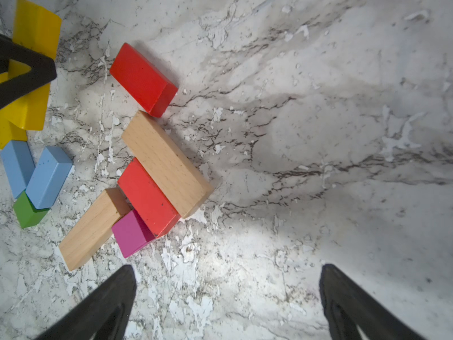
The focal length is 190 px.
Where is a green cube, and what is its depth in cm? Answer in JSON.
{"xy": [29, 215], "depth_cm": 21.5}
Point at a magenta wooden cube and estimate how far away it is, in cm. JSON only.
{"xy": [133, 235], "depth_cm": 16.3}
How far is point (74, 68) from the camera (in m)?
0.210
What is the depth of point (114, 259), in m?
0.191
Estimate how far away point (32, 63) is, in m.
0.137
